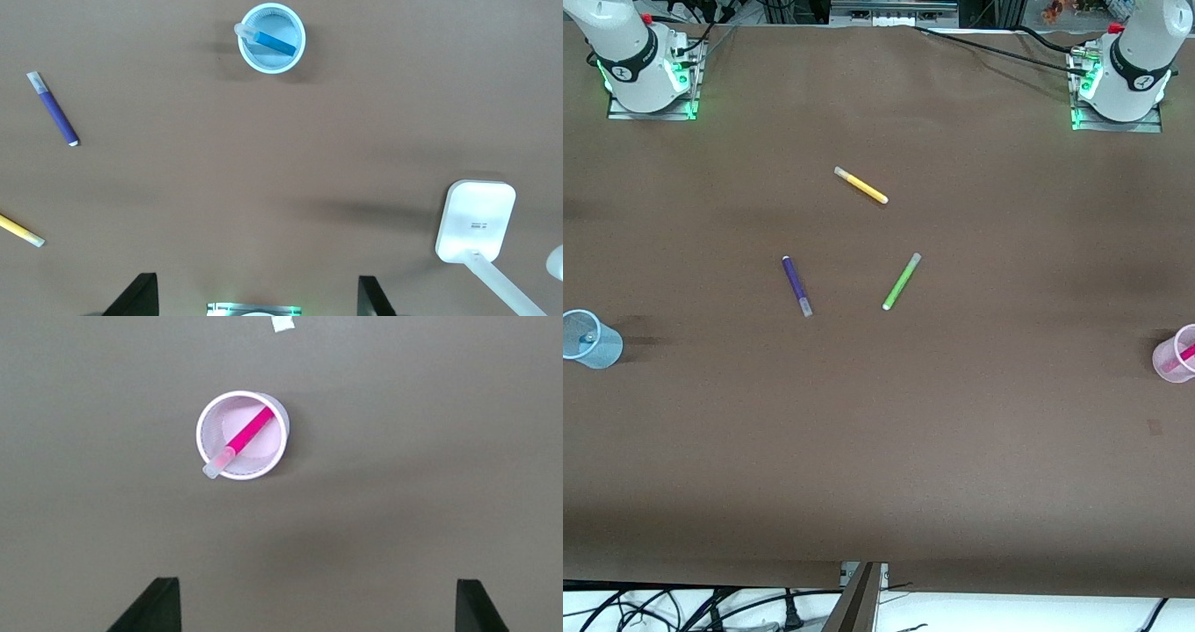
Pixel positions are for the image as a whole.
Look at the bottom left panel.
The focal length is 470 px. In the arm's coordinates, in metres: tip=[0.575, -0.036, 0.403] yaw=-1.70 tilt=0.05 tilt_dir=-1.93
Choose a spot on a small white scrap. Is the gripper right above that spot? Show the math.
Small white scrap: pixel (282, 317)
Spot straight below the gripper: (325, 431)
Offset right in the picture ≈ -0.046 m
Offset up in the picture ≈ 0.137 m
Picture right, in the arm's axes = (cos(yaw), sin(yaw)) = (cos(-1.70), sin(-1.70)) = (-0.129, -0.992)
Picture up, in the arm's axes = (-sin(yaw), cos(yaw)) = (0.992, -0.129)
Move = offset right * picture right + offset up * picture up = -0.046 * (-0.129, -0.992) + 0.137 * (0.992, -0.129) = (0.142, 0.028) m
Target = tip + move = (0.575, -0.036) + (0.142, 0.028) = (0.717, -0.008) m
Distance to move = sqrt(0.142^2 + 0.028^2) = 0.145 m
Lined up (within 0.02 m)? 0.145 >= 0.02, so no
